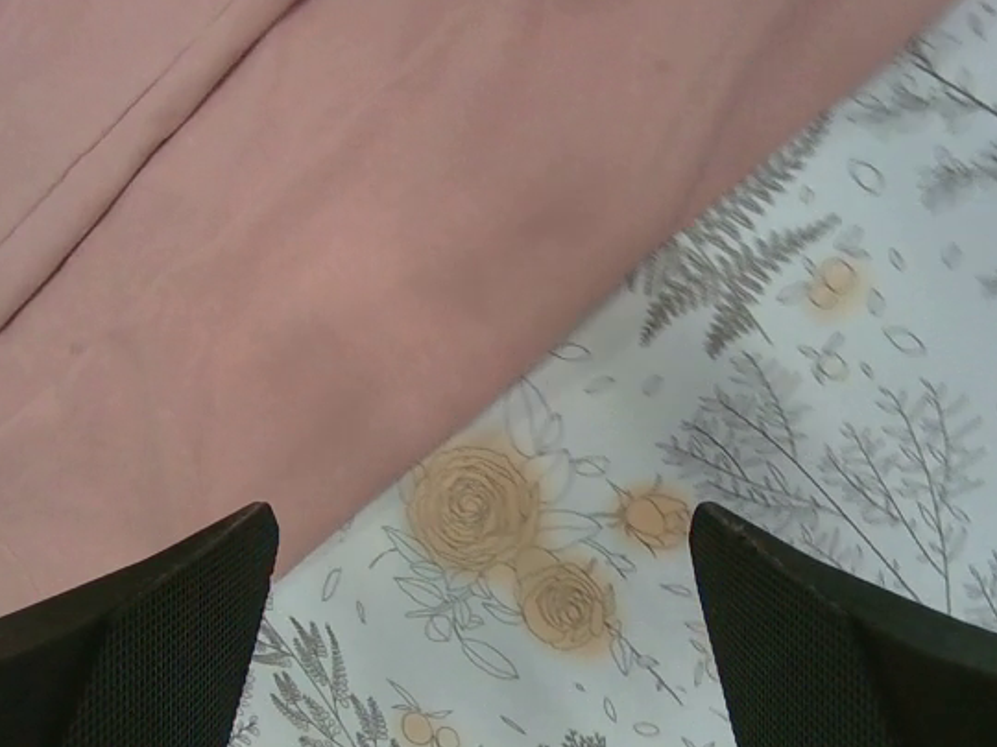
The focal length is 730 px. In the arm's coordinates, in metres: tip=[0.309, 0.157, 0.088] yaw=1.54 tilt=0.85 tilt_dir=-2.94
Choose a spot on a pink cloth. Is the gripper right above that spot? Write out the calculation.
Pink cloth: at (432, 165)
Spot straight below the gripper: (546, 478)
Offset right in the picture ≈ -0.035 m
Offset up in the picture ≈ 0.095 m
Picture right, in the arm's axes = (cos(yaw), sin(yaw)) = (cos(1.54), sin(1.54)) = (0.031, 1.000)
Picture up, in the arm's axes = (-sin(yaw), cos(yaw)) = (-1.000, 0.031)
Move = offset right · picture right + offset up · picture up = -0.035 · (0.031, 1.000) + 0.095 · (-1.000, 0.031) = (-0.096, -0.032) m
Goal = tip + move = (0.309, 0.157) + (-0.096, -0.032) = (0.213, 0.125) m
Length of the move = √((-0.096)² + (-0.032)²) = 0.101 m
Lined up (within 0.02 m)? 0.101 ≥ 0.02, so no
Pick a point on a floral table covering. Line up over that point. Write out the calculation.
Floral table covering: at (842, 362)
Spot straight below the gripper: (546, 478)
Offset right in the picture ≈ 0.082 m
Offset up in the picture ≈ 0.035 m
Picture right, in the arm's axes = (cos(yaw), sin(yaw)) = (cos(1.54), sin(1.54)) = (0.031, 1.000)
Picture up, in the arm's axes = (-sin(yaw), cos(yaw)) = (-1.000, 0.031)
Move = offset right · picture right + offset up · picture up = 0.082 · (0.031, 1.000) + 0.035 · (-1.000, 0.031) = (-0.032, 0.083) m
Goal = tip + move = (0.309, 0.157) + (-0.032, 0.083) = (0.277, 0.240) m
Length of the move = √((-0.032)² + 0.083²) = 0.089 m
Lined up already (within 0.02 m)? 0.089 ≥ 0.02, so no
